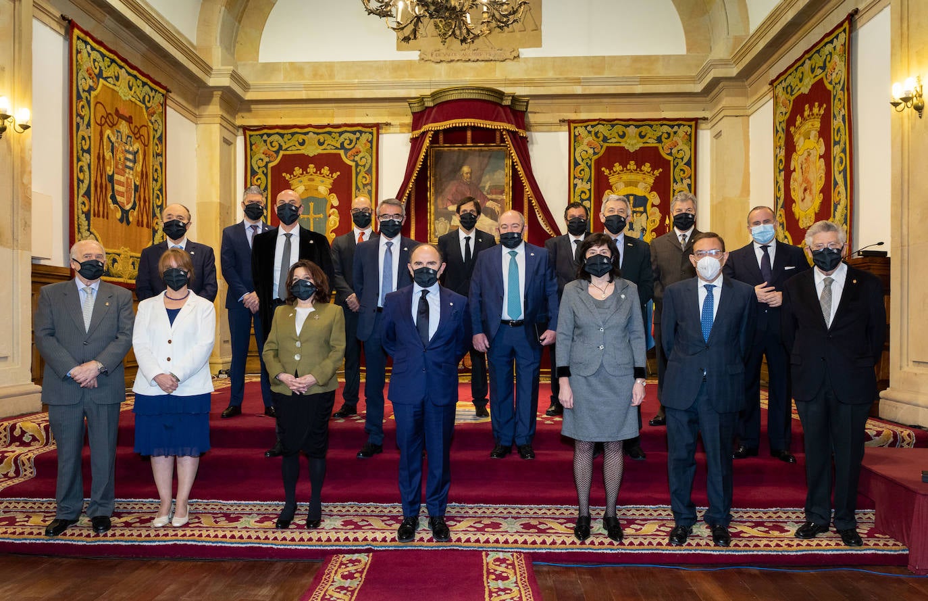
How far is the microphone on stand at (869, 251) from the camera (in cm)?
533.2
